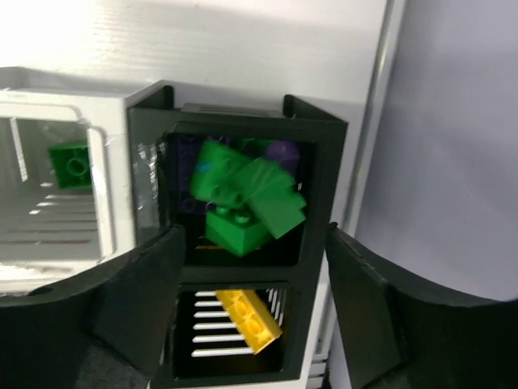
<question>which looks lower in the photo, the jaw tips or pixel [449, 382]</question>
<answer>pixel [449, 382]</answer>
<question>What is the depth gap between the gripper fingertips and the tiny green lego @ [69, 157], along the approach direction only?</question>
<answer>3.3 in</answer>
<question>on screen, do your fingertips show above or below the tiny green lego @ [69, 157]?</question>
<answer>below</answer>
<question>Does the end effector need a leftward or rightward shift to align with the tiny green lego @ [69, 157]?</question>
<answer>left</answer>
